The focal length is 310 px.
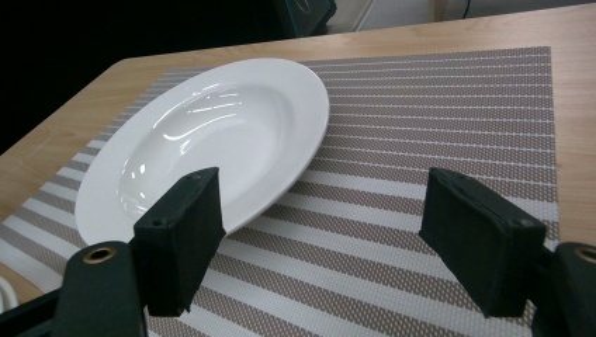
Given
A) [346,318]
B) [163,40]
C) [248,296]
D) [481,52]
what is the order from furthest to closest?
[163,40], [481,52], [248,296], [346,318]

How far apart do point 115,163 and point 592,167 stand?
331 mm

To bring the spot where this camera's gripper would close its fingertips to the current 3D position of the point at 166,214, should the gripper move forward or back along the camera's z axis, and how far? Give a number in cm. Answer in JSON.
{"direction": "back", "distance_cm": 4.2}

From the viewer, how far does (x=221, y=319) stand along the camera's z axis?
0.174m

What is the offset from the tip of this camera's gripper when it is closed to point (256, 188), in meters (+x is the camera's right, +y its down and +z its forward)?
(-0.034, 0.006, 0.078)

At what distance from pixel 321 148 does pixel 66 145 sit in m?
0.352

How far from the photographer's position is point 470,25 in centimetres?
28.8

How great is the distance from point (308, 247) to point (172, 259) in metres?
0.127

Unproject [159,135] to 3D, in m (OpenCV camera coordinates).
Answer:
(-0.130, -0.031, 0.288)

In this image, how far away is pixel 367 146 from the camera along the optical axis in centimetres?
22.7

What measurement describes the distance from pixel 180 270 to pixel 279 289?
0.116m

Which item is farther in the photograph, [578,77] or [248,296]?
[578,77]

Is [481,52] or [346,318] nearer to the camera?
[346,318]

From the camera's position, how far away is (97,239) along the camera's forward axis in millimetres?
197

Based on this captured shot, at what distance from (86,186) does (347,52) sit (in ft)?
0.902

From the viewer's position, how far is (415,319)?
14.4 centimetres

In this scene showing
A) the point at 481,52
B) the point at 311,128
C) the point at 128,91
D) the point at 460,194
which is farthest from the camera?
the point at 128,91

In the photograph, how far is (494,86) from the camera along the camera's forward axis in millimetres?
227

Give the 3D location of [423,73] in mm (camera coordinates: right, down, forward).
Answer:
(109, -82, 262)

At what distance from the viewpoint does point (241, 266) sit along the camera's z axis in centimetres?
19.4

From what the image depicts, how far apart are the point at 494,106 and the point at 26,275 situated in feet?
1.273

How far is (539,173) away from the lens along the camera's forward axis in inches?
6.78

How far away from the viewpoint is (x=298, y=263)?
18.2 centimetres

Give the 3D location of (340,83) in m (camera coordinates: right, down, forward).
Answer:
(0.042, -0.081, 0.293)

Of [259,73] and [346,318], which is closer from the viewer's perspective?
[346,318]

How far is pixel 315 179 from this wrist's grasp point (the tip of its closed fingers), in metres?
0.110

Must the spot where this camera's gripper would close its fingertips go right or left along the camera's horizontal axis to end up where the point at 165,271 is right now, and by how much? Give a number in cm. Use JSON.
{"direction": "left", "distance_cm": 3.9}
